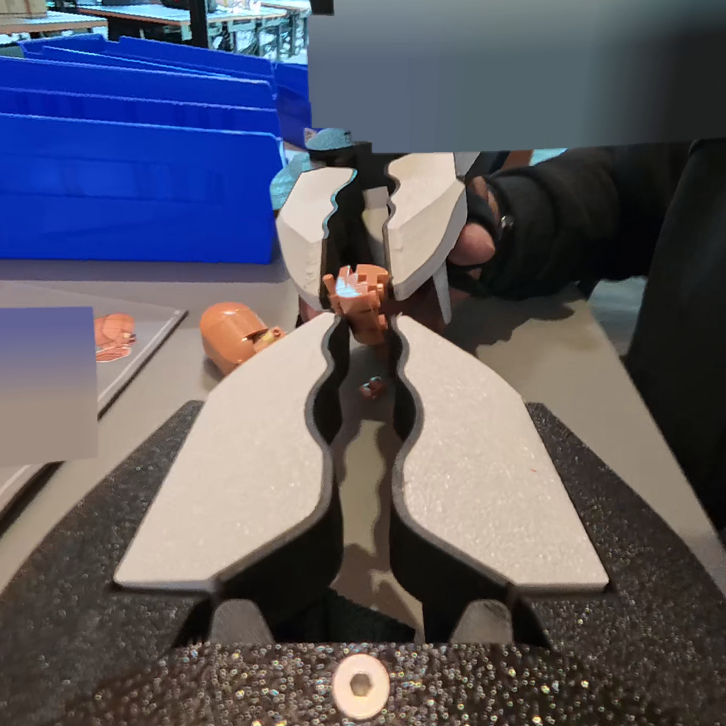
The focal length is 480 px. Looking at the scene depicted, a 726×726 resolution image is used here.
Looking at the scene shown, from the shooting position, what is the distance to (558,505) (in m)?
0.073

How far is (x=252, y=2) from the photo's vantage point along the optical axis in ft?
16.359

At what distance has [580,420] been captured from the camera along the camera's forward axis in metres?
0.276

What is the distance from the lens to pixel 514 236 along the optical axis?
32.8cm

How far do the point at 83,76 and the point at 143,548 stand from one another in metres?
0.544

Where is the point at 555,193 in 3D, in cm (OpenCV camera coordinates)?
(14.0, -12.2, 34.0)

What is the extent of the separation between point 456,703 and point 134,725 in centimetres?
3.2

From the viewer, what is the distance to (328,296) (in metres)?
0.149

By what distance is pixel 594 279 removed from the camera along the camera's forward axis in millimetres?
404

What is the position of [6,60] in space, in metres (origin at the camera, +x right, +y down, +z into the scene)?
(-0.322, -0.275, 0.436)

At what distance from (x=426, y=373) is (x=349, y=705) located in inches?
2.50

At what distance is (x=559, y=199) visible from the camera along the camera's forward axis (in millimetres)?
340

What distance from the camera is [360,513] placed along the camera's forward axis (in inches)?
8.34

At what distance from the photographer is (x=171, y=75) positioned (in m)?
0.468

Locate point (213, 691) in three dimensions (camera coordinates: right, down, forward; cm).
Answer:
(-1.5, 3.3, 4.9)

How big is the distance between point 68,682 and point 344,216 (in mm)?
171
